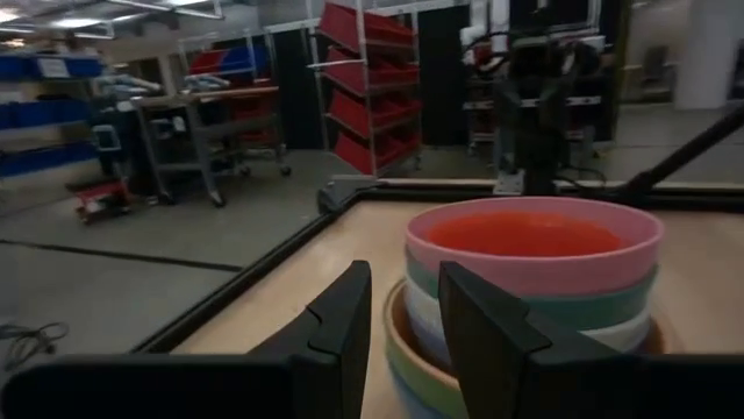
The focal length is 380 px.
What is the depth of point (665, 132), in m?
4.013
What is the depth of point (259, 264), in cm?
53.8
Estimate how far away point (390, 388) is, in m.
0.318
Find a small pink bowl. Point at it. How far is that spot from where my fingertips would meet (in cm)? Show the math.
Where the fingertips would meet: at (410, 279), depth ≈ 11.0 cm
Small pink bowl: at (602, 272), depth ≈ 17.8 cm
Ahead = object depth − fingertip depth = 17.8 − 11.0 = 6.8 cm
Right of the fingertips ≈ 9.8 cm
Down from the fingertips ≈ 0.9 cm
Straight-line distance = √(ahead² + right² + down²) = √(6.8² + 9.8² + 0.9²) = 12.0 cm
